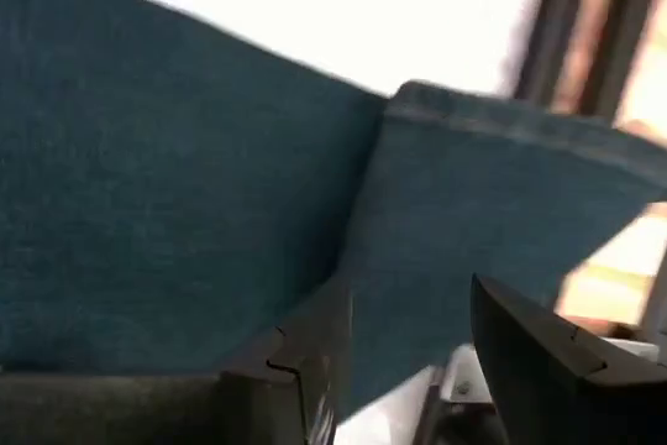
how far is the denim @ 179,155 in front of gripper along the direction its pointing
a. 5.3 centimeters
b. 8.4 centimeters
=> b. 8.4 centimeters
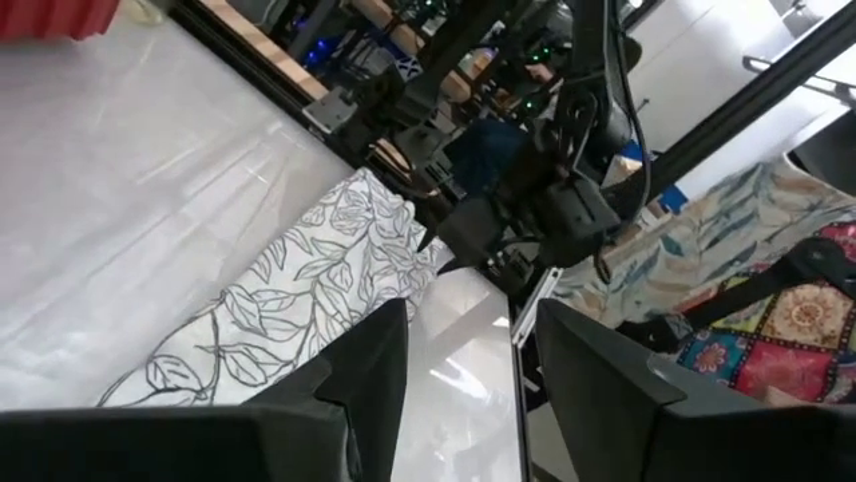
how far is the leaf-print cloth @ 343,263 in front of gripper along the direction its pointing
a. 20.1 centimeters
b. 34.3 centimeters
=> b. 34.3 centimeters
